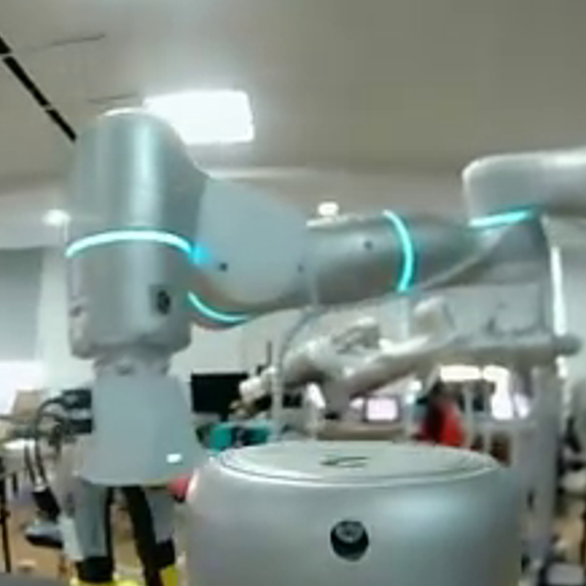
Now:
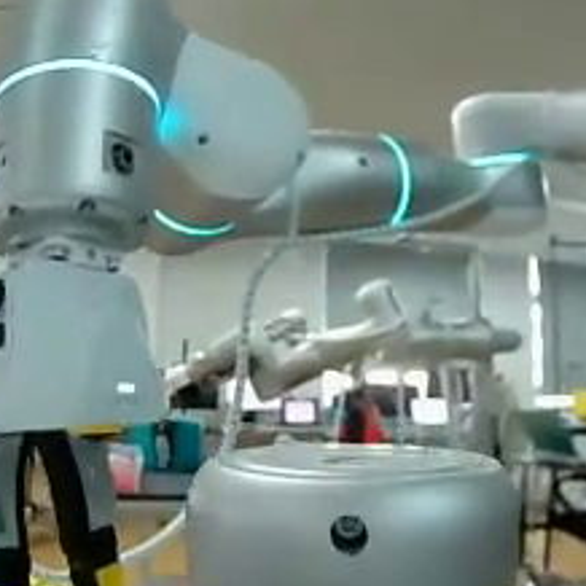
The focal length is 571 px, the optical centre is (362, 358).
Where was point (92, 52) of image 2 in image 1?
[134, 223]
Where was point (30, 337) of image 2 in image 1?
[111, 425]
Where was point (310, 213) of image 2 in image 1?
[326, 289]
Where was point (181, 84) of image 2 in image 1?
[204, 224]
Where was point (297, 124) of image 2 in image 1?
[298, 241]
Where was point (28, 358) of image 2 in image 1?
[109, 439]
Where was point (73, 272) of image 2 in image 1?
[137, 382]
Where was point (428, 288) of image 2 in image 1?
[496, 294]
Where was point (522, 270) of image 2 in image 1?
out of view
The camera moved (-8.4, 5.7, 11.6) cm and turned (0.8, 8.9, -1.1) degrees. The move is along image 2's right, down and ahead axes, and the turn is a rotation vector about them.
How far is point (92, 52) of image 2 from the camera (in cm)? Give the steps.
Same point in image 1: (134, 223)
Lens distortion: too large to triangulate
Depth ≈ 22.7 cm
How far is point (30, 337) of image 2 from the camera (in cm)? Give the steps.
Same point in image 1: (111, 425)
Lens distortion: too large to triangulate
Depth ≈ 21.4 cm
